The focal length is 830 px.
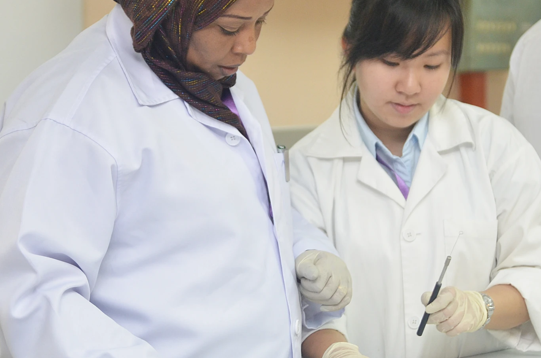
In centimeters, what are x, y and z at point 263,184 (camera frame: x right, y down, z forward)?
(-1, 1, 132)

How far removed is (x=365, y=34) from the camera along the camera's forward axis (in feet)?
4.96

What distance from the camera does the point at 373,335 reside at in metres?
1.53

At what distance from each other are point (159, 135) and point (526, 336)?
0.74 metres

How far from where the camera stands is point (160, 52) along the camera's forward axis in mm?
1266

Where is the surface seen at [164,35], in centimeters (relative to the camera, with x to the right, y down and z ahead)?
(-16, -21, 124)

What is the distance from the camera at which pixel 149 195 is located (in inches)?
46.0

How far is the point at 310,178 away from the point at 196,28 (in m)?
0.47

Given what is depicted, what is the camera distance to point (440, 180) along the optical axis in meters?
1.54

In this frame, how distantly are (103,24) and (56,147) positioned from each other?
0.26 metres

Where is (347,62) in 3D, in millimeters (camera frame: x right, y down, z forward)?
(148, -223, 1580)

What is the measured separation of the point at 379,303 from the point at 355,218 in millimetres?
162

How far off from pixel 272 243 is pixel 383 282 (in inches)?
12.3

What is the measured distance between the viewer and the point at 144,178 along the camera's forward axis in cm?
117

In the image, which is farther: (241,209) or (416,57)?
(416,57)

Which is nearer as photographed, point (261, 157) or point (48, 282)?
point (48, 282)

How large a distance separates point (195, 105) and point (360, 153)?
16.8 inches

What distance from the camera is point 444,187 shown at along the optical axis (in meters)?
1.54

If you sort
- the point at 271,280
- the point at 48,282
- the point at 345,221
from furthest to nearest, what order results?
the point at 345,221, the point at 271,280, the point at 48,282

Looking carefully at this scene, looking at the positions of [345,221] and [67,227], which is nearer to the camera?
[67,227]

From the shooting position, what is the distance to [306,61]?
356cm

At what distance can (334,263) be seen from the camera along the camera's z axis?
4.48 feet

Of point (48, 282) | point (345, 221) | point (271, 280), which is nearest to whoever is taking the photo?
point (48, 282)
